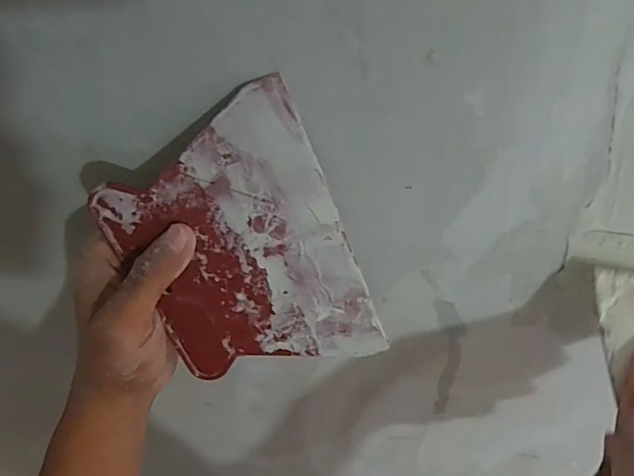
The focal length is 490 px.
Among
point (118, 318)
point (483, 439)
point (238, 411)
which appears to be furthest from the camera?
point (238, 411)

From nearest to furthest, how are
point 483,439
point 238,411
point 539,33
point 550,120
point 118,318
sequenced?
point 539,33 < point 550,120 < point 118,318 < point 483,439 < point 238,411

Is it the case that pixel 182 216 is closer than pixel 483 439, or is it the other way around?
pixel 182 216

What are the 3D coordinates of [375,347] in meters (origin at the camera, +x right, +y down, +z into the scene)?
(0.037, 0.068, 0.306)

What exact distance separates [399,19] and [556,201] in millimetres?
115

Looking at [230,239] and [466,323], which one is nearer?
[230,239]

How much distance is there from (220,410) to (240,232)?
0.247 m

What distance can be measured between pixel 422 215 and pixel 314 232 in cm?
5.9

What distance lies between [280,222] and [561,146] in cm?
14.2

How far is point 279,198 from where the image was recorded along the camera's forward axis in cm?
26.0

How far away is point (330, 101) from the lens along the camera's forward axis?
0.234 metres

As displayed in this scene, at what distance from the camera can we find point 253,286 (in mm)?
284

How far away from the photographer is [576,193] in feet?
0.769

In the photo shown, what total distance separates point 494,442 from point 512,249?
0.184m

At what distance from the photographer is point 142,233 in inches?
10.62

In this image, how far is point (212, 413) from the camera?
17.89 inches

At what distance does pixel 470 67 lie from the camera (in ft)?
0.691

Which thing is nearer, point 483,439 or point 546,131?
point 546,131

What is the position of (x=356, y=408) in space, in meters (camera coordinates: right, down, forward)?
(0.031, 0.136, 0.391)

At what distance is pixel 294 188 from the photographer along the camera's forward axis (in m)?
0.258

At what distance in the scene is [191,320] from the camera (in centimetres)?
29.5

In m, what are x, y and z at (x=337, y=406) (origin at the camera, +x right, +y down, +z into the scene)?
(0.016, 0.135, 0.394)

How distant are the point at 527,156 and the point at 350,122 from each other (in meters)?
0.085
